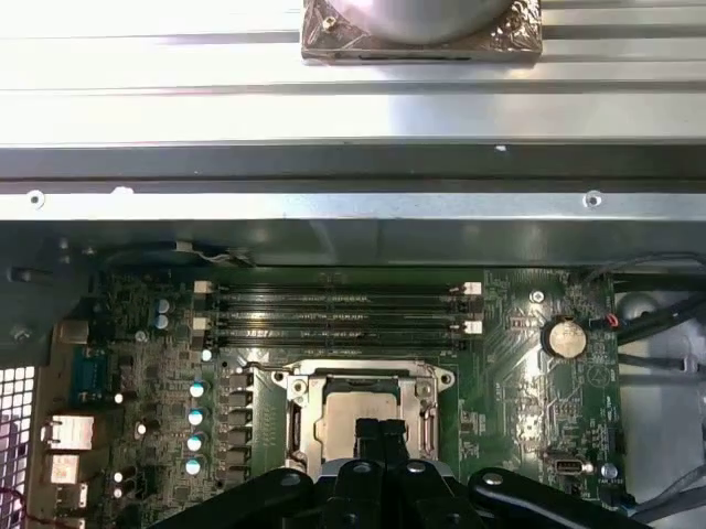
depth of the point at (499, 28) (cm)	29
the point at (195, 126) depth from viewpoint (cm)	30
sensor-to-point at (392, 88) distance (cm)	29
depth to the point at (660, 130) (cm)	28
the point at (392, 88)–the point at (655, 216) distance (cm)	23
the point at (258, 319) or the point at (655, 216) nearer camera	point at (655, 216)
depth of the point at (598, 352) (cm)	24
